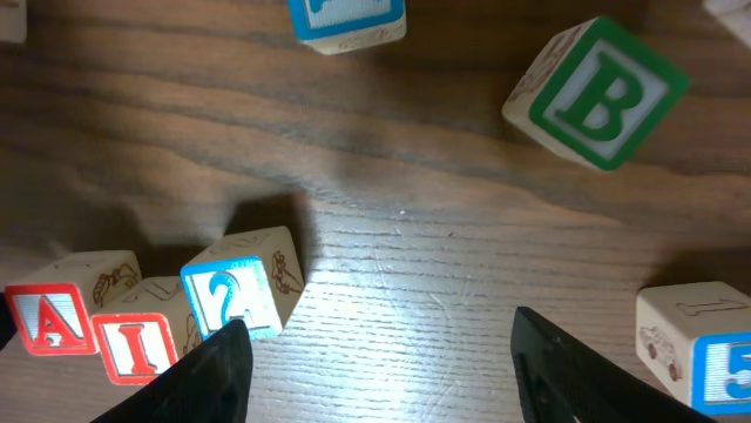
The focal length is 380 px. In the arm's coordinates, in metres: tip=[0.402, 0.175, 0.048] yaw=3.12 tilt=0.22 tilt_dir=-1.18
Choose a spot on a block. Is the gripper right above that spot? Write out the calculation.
Block: pixel (599, 89)
Spot straight below the gripper: (385, 267)
Offset right in the picture ≈ 0.057 m
Offset up in the picture ≈ 0.063 m
Picture right, in the arm's axes = (cos(yaw), sin(yaw)) = (cos(3.12), sin(3.12)) = (-1.000, 0.022)
Picture up, in the arm's axes = (-sin(yaw), cos(yaw)) = (-0.022, -1.000)
Move = offset right * picture right + offset up * picture up = 0.057 * (-1.000, 0.022) + 0.063 * (-0.022, -1.000) = (-0.058, -0.062) m
Goal = tip + move = (0.402, 0.175) + (-0.058, -0.062) = (0.344, 0.113) m
Length of the move = sqrt((-0.058)^2 + (-0.062)^2) = 0.085 m
Lined up (within 0.02 m)? 0.085 >= 0.02, so no
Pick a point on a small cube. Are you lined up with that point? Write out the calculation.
Small cube: pixel (243, 282)
Spot straight below the gripper: (385, 267)
Offset right in the picture ≈ -0.044 m
Offset up in the picture ≈ 0.005 m, after correcting for the viewing angle (in raw pixels, the point is below the landing spot)
Picture right, in the arm's axes = (cos(yaw), sin(yaw)) = (cos(3.12), sin(3.12)) = (-1.000, 0.022)
Picture up, in the arm's axes = (-sin(yaw), cos(yaw)) = (-0.022, -1.000)
Move = offset right * picture right + offset up * picture up = -0.044 * (-1.000, 0.022) + 0.005 * (-0.022, -1.000) = (0.044, -0.006) m
Goal = tip + move = (0.402, 0.175) + (0.044, -0.006) = (0.446, 0.169) m
Length of the move = sqrt(0.044^2 + (-0.006)^2) = 0.044 m
Lined up (within 0.02 m)? 0.044 >= 0.02, so no
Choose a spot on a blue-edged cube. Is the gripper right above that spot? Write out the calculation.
Blue-edged cube: pixel (340, 25)
Spot straight below the gripper: (385, 267)
Offset right in the picture ≈ -0.011 m
Offset up in the picture ≈ 0.080 m
Picture right, in the arm's axes = (cos(yaw), sin(yaw)) = (cos(3.12), sin(3.12)) = (-1.000, 0.022)
Picture up, in the arm's axes = (-sin(yaw), cos(yaw)) = (-0.022, -1.000)
Move = offset right * picture right + offset up * picture up = -0.011 * (-1.000, 0.022) + 0.080 * (-0.022, -1.000) = (0.009, -0.080) m
Goal = tip + move = (0.402, 0.175) + (0.009, -0.080) = (0.411, 0.095) m
Length of the move = sqrt(0.009^2 + (-0.080)^2) = 0.081 m
Lined up (within 0.02 m)? 0.081 >= 0.02, so no
